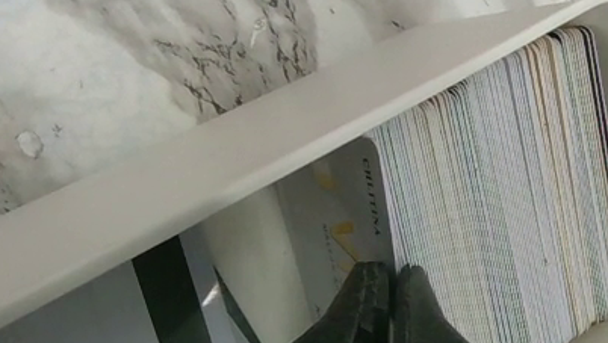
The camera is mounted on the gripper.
the point at [235, 321] further than 29 cm from cam
(yes/no)

No

How far back from the lens is the point at [316, 237]? Round it. Reply in plain English.

Seen from the camera, the point at [316, 237] lies at a depth of 17 cm.

Need depth of the point at [129, 168] from the camera. Round it. Reply in plain English.

In camera coordinates, the point at [129, 168] has a depth of 17 cm.

